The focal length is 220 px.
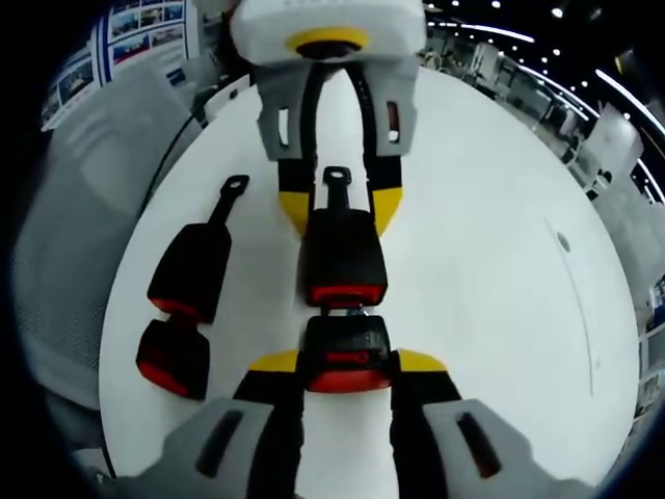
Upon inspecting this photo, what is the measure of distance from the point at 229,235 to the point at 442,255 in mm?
181

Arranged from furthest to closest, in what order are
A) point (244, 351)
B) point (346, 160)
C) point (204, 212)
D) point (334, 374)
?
1. point (346, 160)
2. point (204, 212)
3. point (244, 351)
4. point (334, 374)

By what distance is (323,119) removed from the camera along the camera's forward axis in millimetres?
306

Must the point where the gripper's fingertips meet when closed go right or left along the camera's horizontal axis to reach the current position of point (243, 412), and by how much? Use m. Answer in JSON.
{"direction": "left", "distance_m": 0.034}

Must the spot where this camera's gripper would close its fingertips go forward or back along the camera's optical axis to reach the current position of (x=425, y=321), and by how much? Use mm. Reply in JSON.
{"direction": "forward", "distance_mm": 23}

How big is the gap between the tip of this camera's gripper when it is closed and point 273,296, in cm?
6.5

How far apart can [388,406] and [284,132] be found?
1.103 feet

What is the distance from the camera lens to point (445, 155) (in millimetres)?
279

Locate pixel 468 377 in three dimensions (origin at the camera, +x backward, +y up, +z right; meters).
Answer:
(-0.125, -0.093, 0.097)

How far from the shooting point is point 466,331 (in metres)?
0.14

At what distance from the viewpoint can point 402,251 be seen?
0.591ft

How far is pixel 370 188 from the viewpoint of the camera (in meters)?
0.14

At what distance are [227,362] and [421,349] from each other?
135 millimetres

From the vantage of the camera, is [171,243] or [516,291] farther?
[516,291]

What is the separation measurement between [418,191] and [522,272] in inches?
5.95

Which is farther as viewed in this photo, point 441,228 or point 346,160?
point 346,160

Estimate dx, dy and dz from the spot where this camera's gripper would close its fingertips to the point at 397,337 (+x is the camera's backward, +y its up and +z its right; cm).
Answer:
(-1.6, 0.4, 3.7)

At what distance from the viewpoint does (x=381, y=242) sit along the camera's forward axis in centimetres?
18.3

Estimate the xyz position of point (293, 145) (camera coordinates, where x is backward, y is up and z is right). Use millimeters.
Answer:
(-119, 66, -27)

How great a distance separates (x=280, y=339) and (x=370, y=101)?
0.514 ft

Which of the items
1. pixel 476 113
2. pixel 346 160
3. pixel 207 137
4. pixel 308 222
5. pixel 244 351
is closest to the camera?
pixel 244 351

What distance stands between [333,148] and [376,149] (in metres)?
0.16

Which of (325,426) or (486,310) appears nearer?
(325,426)

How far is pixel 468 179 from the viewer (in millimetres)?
253

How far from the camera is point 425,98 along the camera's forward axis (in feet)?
1.51

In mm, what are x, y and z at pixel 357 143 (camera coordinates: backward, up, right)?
(-267, 148, 26)

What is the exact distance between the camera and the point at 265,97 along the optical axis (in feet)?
0.32
